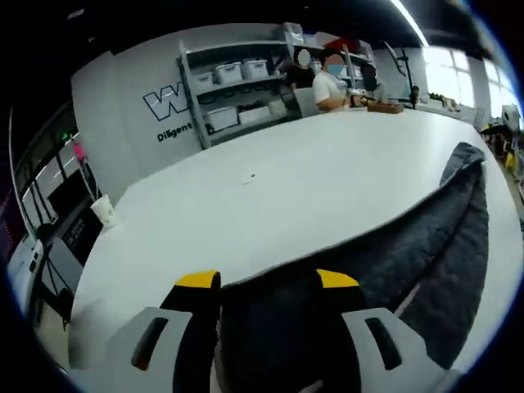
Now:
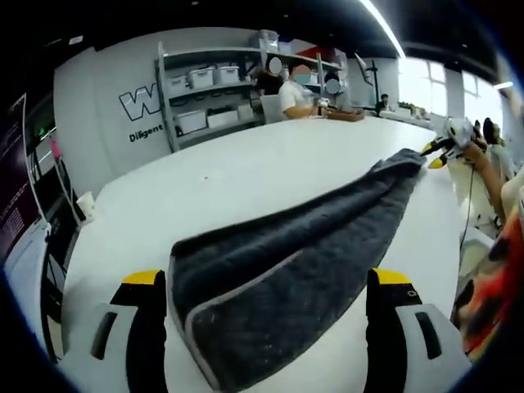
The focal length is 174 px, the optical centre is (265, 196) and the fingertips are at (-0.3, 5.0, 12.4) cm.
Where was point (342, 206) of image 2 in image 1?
[448, 216]
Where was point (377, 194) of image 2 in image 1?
[468, 198]
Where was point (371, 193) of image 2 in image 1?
[465, 197]
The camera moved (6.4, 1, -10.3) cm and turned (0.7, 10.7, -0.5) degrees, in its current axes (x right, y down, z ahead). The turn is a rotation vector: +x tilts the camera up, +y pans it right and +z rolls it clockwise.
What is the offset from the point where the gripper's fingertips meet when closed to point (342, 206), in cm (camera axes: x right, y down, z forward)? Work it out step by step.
In image 1: (448, 216)
Lens distortion: too large to triangulate
Depth ≈ 24.9 cm
Right of the camera ≈ 11.8 cm
Down from the camera ≈ 1.5 cm
Offset = (right, down, depth) − fingertips = (11.8, 1.5, 24.9) − (-0.3, 5.0, 12.4) = (12.1, -3.5, 12.5) cm
Would the fingertips close on that exact spot? no
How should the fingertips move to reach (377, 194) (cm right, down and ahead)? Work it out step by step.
In image 1: (468, 198)
Lens distortion: too large to triangulate
Depth ≈ 27.0 cm
Right of the camera ≈ 20.5 cm
Down from the camera ≈ -0.4 cm
Offset = (right, down, depth) − fingertips = (20.5, -0.4, 27.0) − (-0.3, 5.0, 12.4) = (20.8, -5.4, 14.6) cm
Would the fingertips close on that exact spot? no
